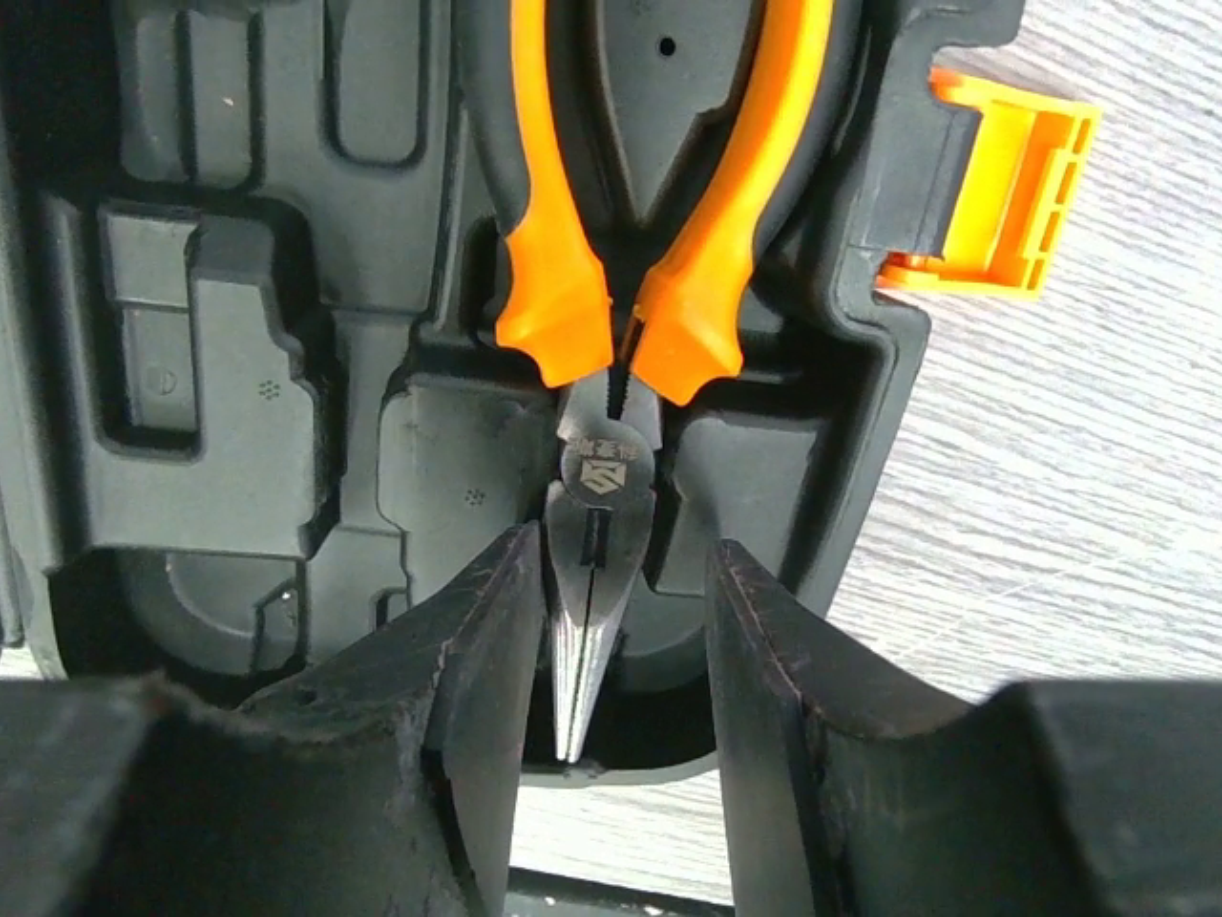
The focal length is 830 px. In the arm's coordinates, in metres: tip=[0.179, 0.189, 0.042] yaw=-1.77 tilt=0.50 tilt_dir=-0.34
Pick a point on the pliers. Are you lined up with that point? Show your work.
Pliers: pixel (682, 348)
Spot straight below the gripper: (621, 554)
Gap right in the image ≈ 0.010 m
Gap up in the image ≈ 0.039 m
Image right, in the arm's axes = (cos(yaw), sin(yaw)) = (cos(-1.77), sin(-1.77)) = (-0.198, -0.980)
Image up, in the arm's axes = (-sin(yaw), cos(yaw)) = (0.980, -0.198)
Move = gap right × image right + gap up × image up = 0.010 × (-0.198, -0.980) + 0.039 × (0.980, -0.198) = (0.036, -0.018) m
Target = tip + move = (0.179, 0.189) + (0.036, -0.018) = (0.215, 0.171) m
Distance to move = √(0.036² + (-0.018)²) = 0.040 m
Lined up (within 0.02 m)? 0.040 ≥ 0.02, so no
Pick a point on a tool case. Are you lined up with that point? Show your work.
Tool case: pixel (191, 428)
Spot straight below the gripper: (621, 554)
Gap right in the image ≈ -0.076 m
Gap up in the image ≈ 0.022 m
Image right, in the arm's axes = (cos(yaw), sin(yaw)) = (cos(-1.77), sin(-1.77)) = (-0.198, -0.980)
Image up, in the arm's axes = (-sin(yaw), cos(yaw)) = (0.980, -0.198)
Move = gap right × image right + gap up × image up = -0.076 × (-0.198, -0.980) + 0.022 × (0.980, -0.198) = (0.037, 0.070) m
Target = tip + move = (0.179, 0.189) + (0.037, 0.070) = (0.216, 0.259) m
Distance to move = √(0.037² + 0.070²) = 0.079 m
Lined up (within 0.02 m)? 0.079 ≥ 0.02, so no
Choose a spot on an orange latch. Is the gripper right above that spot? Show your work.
Orange latch: pixel (1030, 151)
Spot straight below the gripper: (621, 554)
Gap right in the image ≈ 0.080 m
Gap up in the image ≈ 0.068 m
Image right, in the arm's axes = (cos(yaw), sin(yaw)) = (cos(-1.77), sin(-1.77)) = (-0.198, -0.980)
Image up, in the arm's axes = (-sin(yaw), cos(yaw)) = (0.980, -0.198)
Move = gap right × image right + gap up × image up = 0.080 × (-0.198, -0.980) + 0.068 × (0.980, -0.198) = (0.051, -0.092) m
Target = tip + move = (0.179, 0.189) + (0.051, -0.092) = (0.230, 0.097) m
Distance to move = √(0.051² + (-0.092)²) = 0.105 m
Lined up (within 0.02 m)? 0.105 ≥ 0.02, so no
